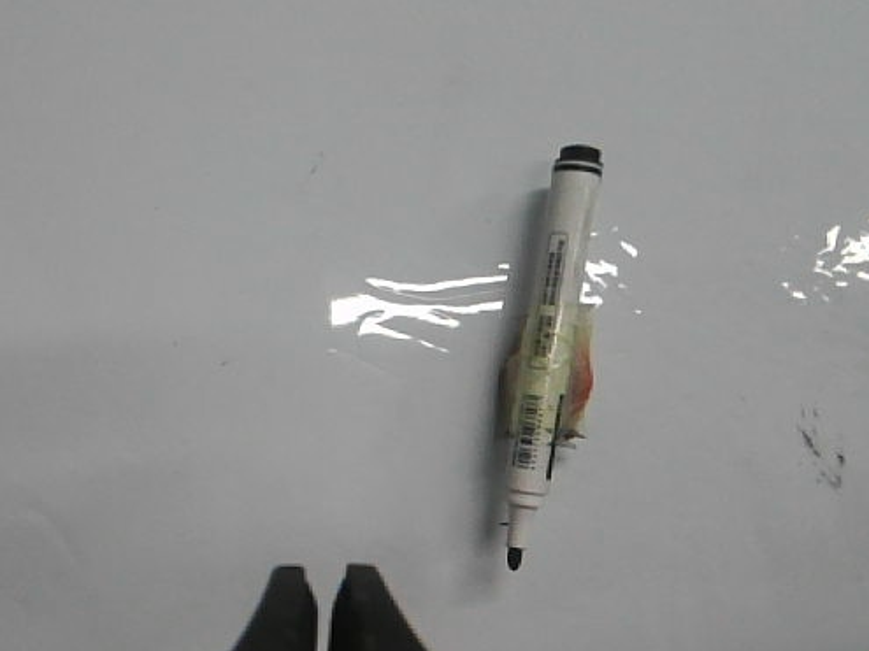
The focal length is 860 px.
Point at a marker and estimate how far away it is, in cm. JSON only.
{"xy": [543, 364], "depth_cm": 27.6}
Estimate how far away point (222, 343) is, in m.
0.29
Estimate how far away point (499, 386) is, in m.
0.30
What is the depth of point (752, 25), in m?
0.30
